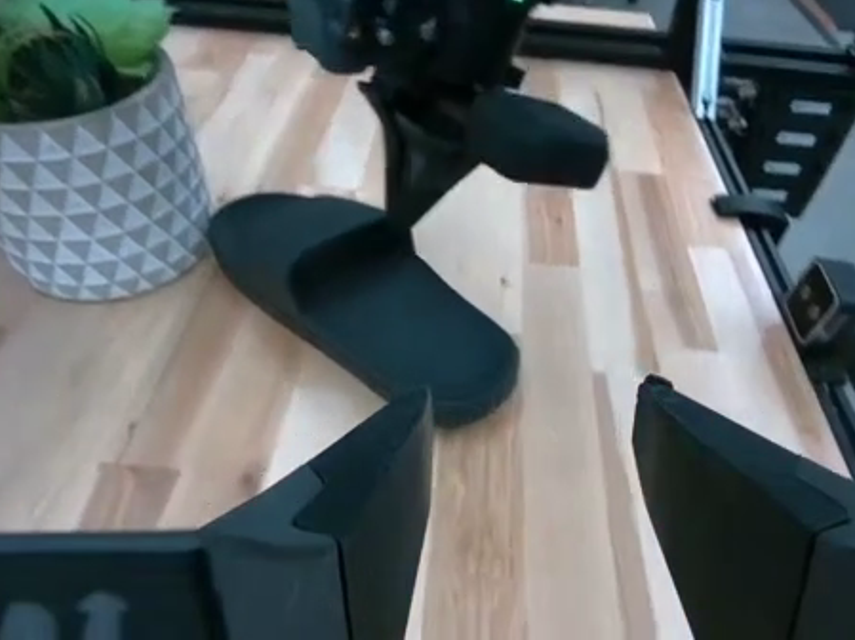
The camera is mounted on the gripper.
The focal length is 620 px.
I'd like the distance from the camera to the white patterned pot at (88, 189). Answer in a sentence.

From where the picture was taken, the white patterned pot at (88, 189) is about 342mm away.

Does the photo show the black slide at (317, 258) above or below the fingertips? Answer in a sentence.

In the photo, the black slide at (317, 258) is above the fingertips.

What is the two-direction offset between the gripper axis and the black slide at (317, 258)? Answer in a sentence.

To center the black slide at (317, 258) on the tool axis, the gripper moves 101mm to the left and 42mm down.

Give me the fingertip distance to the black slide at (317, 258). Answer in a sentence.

From the fingertips, the distance to the black slide at (317, 258) comes to 271mm.

